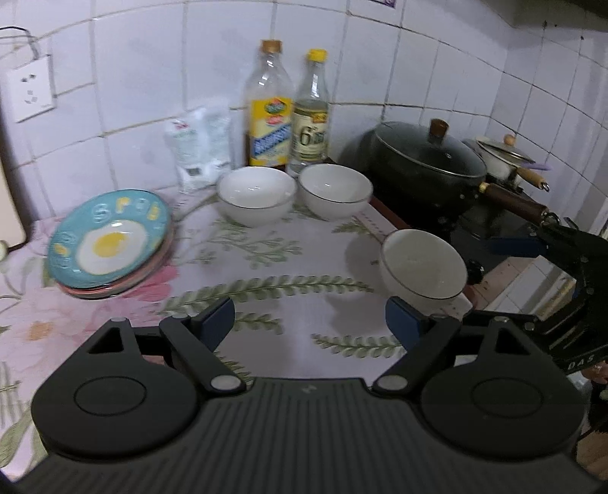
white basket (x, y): Not in this picture
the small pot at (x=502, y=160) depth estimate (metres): 0.643
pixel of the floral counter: (x=289, y=266)
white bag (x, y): (x=201, y=148)
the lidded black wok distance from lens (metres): 0.447
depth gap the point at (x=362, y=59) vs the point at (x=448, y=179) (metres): 0.075
